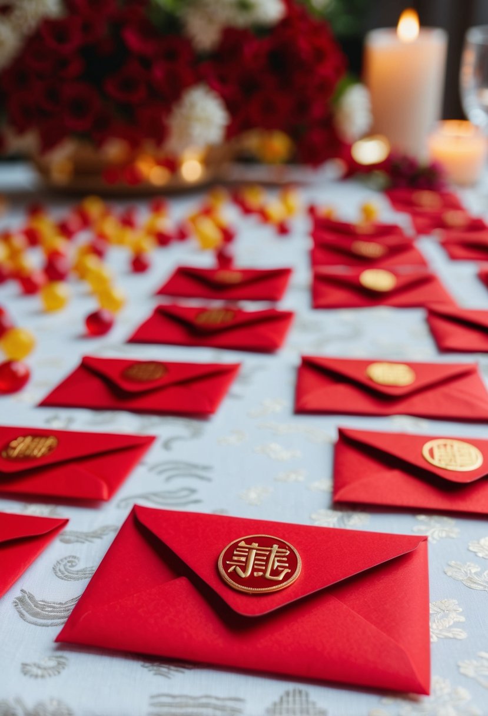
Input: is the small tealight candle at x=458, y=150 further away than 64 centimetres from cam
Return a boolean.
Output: true
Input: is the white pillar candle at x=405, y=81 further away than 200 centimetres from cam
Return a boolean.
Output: false
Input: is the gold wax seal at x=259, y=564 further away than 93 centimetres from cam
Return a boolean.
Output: false
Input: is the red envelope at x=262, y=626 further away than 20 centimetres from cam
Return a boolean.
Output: true
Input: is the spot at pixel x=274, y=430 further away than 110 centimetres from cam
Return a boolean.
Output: false
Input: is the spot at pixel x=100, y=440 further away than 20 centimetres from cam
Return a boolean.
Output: true
